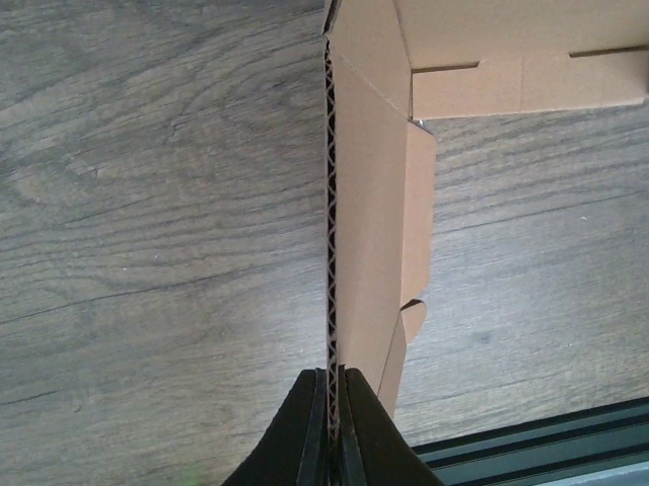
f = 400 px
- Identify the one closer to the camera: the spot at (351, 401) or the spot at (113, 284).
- The spot at (351, 401).
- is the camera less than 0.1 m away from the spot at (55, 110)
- Nope.
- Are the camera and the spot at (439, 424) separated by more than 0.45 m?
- Nope.
